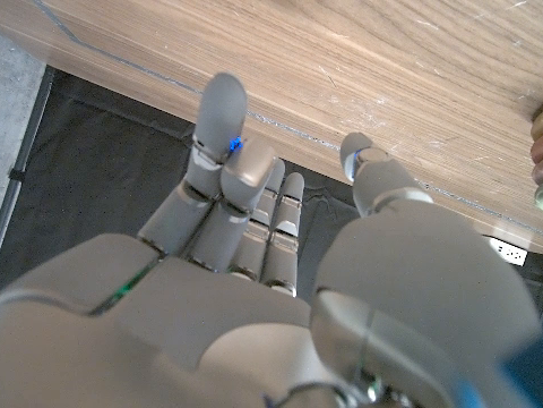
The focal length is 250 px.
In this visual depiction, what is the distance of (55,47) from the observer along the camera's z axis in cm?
46.2

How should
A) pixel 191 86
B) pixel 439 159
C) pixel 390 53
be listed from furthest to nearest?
pixel 191 86
pixel 439 159
pixel 390 53

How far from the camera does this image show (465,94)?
22.6cm

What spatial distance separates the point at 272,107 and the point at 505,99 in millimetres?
267

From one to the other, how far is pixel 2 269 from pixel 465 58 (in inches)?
38.52

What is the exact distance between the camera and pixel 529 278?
32.32 inches

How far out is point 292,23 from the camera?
0.699ft

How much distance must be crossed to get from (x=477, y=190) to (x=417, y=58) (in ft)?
1.142

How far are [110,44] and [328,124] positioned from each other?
1.120 feet

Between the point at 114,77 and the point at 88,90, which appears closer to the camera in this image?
the point at 114,77

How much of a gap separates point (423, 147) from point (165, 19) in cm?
34.6

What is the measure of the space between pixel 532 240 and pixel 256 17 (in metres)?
0.818

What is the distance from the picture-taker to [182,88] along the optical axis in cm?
44.8

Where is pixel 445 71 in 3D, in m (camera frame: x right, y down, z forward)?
(0.137, -0.096, 0.208)

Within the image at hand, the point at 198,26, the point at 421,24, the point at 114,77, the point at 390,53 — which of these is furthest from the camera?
the point at 114,77

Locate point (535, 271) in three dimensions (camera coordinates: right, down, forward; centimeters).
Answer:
(83.3, 19.8, 82.1)

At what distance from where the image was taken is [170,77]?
41.6 centimetres

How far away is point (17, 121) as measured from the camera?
23.63 inches

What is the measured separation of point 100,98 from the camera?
0.643 m

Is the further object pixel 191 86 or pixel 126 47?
pixel 191 86

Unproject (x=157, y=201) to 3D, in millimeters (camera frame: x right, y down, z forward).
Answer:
(-304, -6, 663)

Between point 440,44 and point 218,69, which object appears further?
point 218,69

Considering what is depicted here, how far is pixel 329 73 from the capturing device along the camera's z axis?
0.260 m
